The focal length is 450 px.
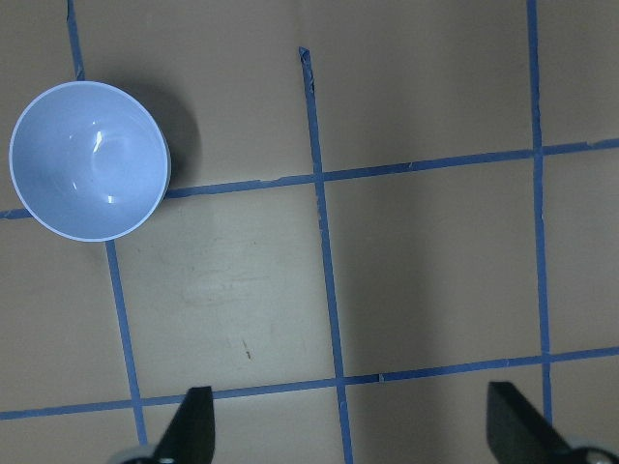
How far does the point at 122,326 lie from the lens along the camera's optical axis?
0.517m

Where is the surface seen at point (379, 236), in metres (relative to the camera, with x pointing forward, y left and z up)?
(0.503, -0.076, -0.003)

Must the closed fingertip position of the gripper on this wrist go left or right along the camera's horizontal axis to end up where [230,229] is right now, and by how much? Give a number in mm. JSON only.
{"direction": "left", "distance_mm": 104}

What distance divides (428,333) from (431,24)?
1.111 feet

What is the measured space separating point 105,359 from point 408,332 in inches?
13.90

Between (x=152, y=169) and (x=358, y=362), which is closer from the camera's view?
(x=152, y=169)

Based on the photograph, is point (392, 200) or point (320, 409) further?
point (320, 409)

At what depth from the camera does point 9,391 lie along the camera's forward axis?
52.7 centimetres

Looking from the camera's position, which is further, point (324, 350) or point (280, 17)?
point (324, 350)

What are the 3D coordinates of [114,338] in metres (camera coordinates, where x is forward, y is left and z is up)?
(0.519, 0.229, -0.122)

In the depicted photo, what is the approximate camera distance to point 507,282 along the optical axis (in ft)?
1.674

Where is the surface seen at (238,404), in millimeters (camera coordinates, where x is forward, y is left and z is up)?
(530, 87, -202)

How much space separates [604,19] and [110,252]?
1.935 feet

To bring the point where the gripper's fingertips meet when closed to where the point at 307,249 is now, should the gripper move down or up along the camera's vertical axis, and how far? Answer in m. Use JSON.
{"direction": "up", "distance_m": 0.039}

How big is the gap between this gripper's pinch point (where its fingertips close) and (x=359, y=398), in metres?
0.396

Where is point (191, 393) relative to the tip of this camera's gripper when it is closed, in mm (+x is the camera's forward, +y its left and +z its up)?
(-21, 50, 8)

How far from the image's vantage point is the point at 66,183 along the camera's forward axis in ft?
1.552

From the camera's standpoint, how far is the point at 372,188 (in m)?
0.496

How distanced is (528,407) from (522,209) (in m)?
0.417

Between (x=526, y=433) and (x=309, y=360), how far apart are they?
0.420m

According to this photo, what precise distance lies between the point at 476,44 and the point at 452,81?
0.045m

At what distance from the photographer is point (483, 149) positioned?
49.0cm

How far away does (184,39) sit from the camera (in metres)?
0.475

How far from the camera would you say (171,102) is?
0.484 metres

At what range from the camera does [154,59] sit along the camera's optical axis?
1.566ft
